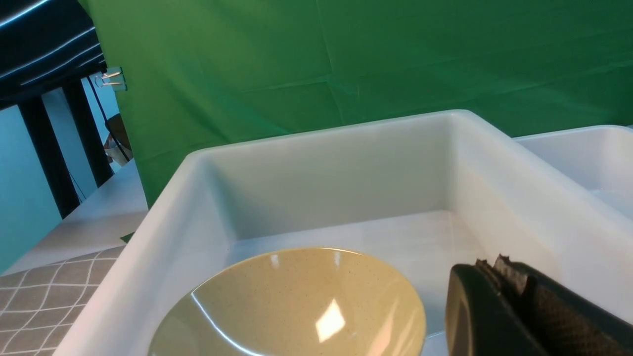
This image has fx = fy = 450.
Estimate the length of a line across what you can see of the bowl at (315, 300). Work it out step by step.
Actual size: about 21.7 cm
Edge pixels: (178, 301), (421, 301)
Apparent size = 421 - 178 = 243 px
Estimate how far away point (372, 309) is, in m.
0.41
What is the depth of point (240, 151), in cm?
65.5
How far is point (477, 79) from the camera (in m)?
0.65
